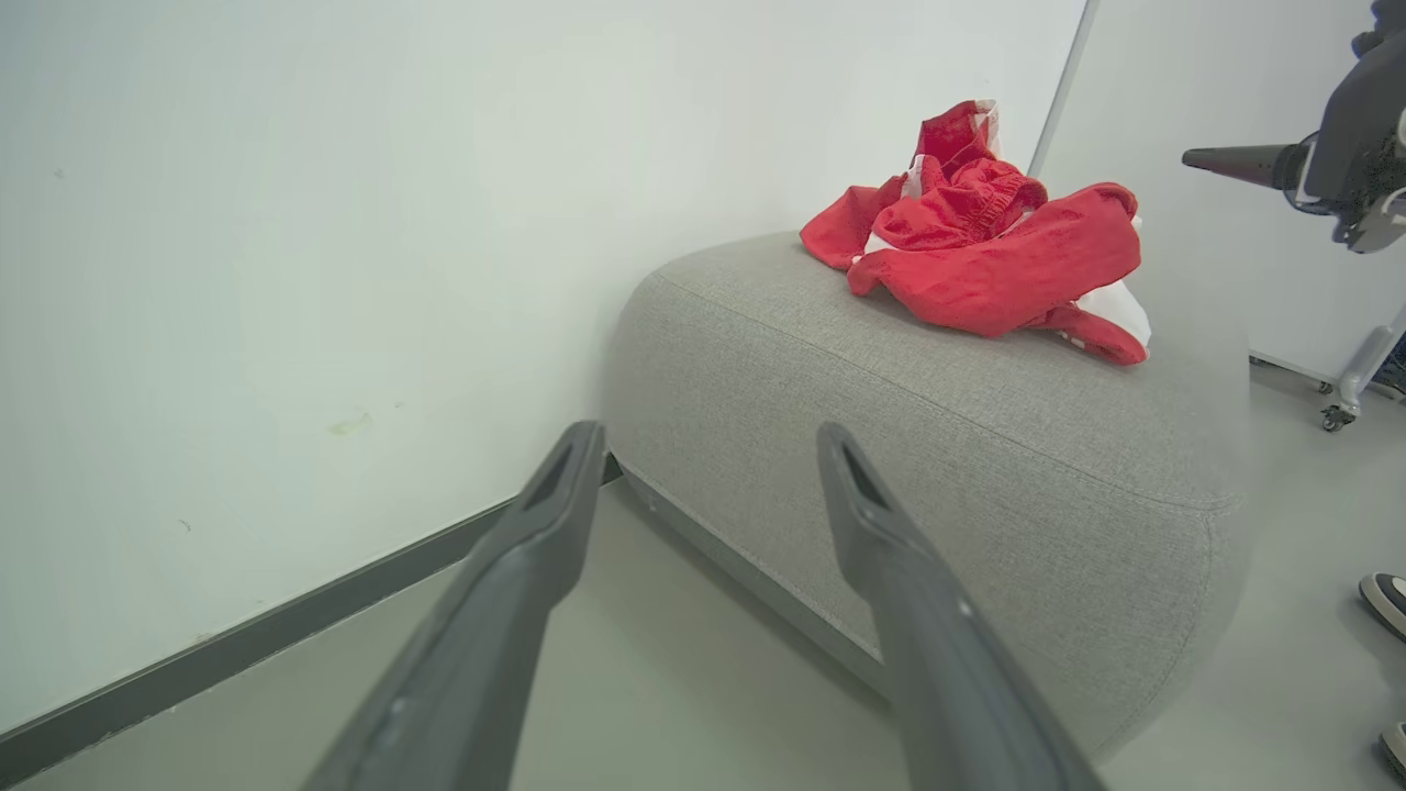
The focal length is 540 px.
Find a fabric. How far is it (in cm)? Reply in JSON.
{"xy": [1057, 457], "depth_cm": 34.4}
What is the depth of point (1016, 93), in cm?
120.1
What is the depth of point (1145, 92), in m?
1.121
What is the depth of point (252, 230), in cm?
35.5
